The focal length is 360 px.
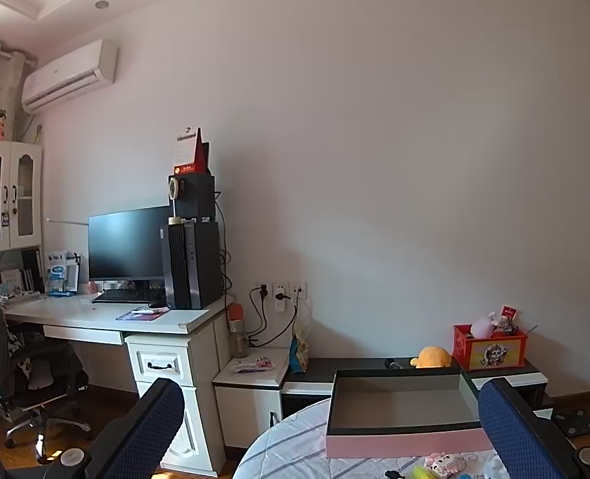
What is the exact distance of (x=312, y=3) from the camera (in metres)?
1.654

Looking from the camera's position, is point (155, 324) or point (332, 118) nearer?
point (155, 324)

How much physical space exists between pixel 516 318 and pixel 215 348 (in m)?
1.472

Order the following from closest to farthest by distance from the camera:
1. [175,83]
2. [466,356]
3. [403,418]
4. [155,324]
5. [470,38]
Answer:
[403,418] → [155,324] → [466,356] → [470,38] → [175,83]

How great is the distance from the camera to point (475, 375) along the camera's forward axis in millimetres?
1303

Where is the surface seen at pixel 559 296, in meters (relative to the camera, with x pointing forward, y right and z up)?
(1.464, 1.376, -0.267)

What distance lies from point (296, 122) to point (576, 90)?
160.4 cm

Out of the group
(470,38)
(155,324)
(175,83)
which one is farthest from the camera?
(175,83)

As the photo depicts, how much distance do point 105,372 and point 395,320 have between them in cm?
182.1

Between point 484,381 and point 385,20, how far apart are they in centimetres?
183.0

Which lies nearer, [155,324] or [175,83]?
[155,324]

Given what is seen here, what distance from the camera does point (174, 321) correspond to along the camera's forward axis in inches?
50.47

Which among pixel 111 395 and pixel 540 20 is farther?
pixel 111 395

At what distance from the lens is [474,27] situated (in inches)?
59.46

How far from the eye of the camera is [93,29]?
6.246ft

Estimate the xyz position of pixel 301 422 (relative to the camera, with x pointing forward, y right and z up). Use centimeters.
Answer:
(59.2, 0.7, -33.4)

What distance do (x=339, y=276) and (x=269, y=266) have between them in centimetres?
34.1

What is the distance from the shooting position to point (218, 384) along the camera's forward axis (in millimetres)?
1381

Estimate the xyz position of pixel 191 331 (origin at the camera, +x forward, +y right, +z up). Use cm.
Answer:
(130.3, -40.6, -34.6)

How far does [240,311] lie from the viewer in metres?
1.633

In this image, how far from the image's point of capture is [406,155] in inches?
62.82

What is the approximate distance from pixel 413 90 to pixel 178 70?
1274 millimetres

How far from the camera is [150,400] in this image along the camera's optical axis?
0.291 feet
